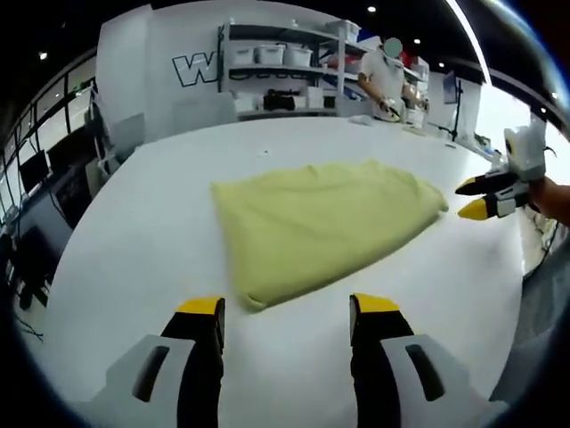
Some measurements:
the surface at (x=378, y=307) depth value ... 86 mm.
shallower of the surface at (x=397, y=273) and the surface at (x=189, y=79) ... The surface at (x=397, y=273).
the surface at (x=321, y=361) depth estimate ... 114 mm.
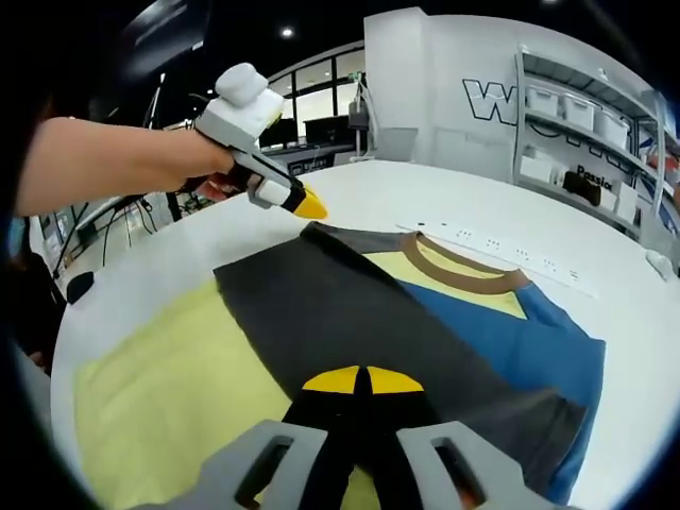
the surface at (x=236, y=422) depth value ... 88 mm.
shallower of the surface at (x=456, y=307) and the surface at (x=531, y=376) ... The surface at (x=531, y=376).
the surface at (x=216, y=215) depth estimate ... 395 mm.
